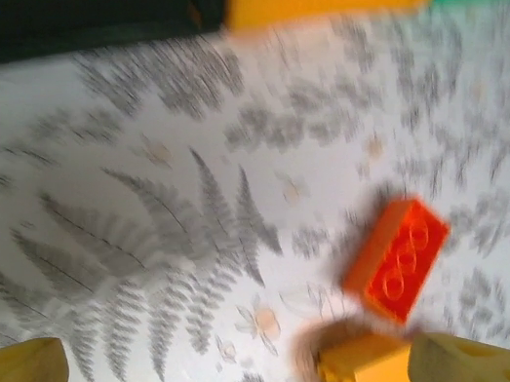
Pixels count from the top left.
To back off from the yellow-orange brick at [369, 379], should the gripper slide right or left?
left

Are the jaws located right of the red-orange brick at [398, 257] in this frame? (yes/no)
No

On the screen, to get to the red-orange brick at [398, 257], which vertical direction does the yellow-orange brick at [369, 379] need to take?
up

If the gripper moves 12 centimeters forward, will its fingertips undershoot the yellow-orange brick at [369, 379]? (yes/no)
No

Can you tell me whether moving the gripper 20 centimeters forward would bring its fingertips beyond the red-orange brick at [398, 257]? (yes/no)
Yes

